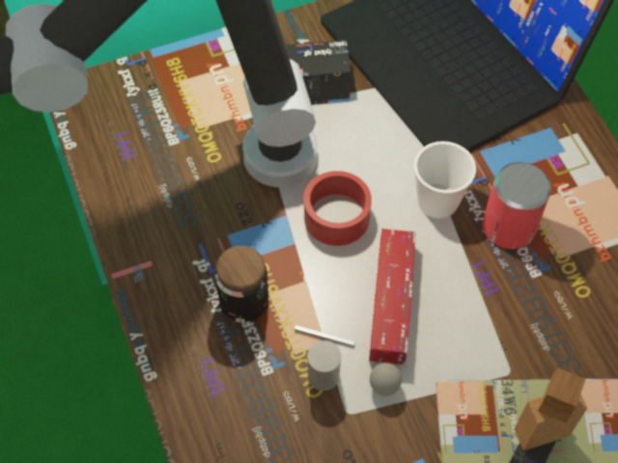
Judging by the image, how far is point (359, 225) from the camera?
141.1 centimetres

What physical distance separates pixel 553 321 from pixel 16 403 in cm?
127.3

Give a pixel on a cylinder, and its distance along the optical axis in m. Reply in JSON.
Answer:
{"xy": [323, 366], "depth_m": 1.281}

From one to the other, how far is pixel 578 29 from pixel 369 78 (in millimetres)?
312

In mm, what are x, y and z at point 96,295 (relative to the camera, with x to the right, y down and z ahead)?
(-475, 143, 2340)

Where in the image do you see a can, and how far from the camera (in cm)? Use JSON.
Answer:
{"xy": [516, 204], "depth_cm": 134.6}

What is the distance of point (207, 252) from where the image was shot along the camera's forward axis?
4.699ft

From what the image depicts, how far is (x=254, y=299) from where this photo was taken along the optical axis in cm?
132.5

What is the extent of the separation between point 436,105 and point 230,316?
45.5 centimetres

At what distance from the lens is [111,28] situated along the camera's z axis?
112.7 centimetres

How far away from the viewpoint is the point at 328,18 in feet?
5.365

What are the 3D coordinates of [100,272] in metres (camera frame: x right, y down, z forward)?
(-0.458, 0.090, 2.306)

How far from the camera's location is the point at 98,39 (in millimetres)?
1129

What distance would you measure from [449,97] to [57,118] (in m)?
0.581

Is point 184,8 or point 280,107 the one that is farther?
point 184,8

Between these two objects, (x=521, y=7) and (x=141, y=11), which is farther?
(x=141, y=11)

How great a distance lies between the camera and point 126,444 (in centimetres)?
216.4

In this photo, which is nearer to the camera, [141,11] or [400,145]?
[400,145]

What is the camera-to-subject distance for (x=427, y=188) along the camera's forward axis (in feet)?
4.569
